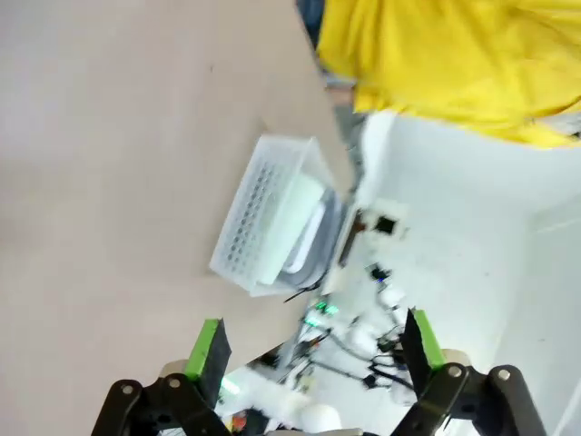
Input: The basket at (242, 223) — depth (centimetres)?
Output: roughly 42.0 centimetres
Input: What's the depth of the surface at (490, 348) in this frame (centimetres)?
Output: roughly 307.6 centimetres
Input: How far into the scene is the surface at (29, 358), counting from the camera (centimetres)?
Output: roughly 18.8 centimetres
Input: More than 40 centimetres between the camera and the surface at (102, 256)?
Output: no
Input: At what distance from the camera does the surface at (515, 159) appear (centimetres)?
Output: roughly 241.5 centimetres
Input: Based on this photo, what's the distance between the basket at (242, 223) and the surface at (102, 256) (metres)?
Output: roughly 0.200 metres
